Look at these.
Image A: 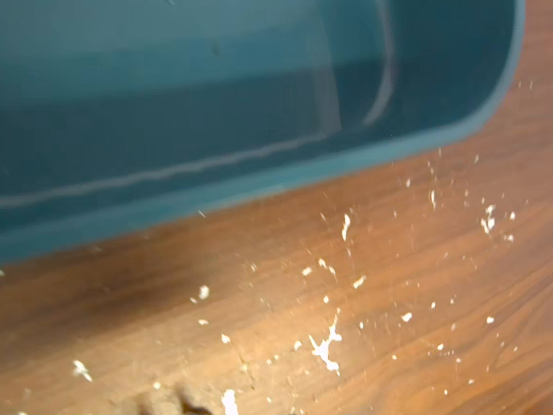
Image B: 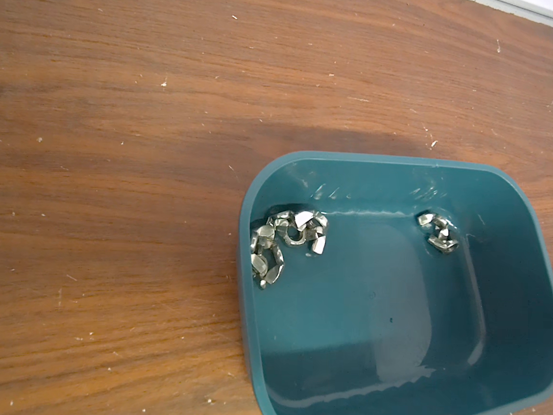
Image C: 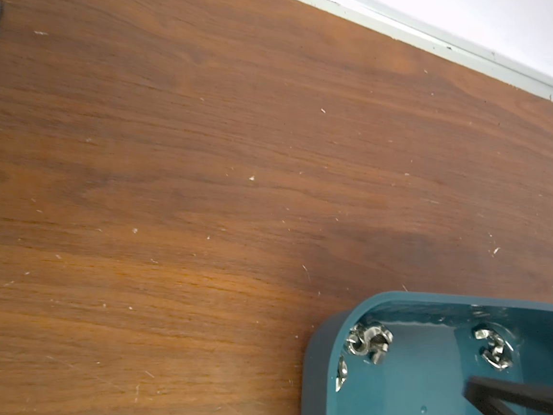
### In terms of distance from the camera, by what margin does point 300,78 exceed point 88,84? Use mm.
Roughly 67 millimetres.

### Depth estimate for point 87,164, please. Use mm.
Looks like 222 millimetres.

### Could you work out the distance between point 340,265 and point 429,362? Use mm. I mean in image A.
Estimated: 97 millimetres.

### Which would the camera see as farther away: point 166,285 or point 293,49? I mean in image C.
Point 293,49, by depth.

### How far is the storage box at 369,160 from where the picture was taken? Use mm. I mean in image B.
Looks like 217 millimetres.

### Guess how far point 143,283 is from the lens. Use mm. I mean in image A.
141 millimetres, roughly.

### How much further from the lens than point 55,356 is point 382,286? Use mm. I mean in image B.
80 millimetres behind.

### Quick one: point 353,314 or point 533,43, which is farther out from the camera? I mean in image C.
Point 533,43 is farther.

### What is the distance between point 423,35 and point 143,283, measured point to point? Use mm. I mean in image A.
Around 178 millimetres.

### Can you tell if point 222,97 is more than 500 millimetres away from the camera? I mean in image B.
nope

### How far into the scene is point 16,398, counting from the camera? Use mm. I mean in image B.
It's about 173 millimetres away.

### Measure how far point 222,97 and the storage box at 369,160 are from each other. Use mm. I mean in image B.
Close to 134 millimetres.

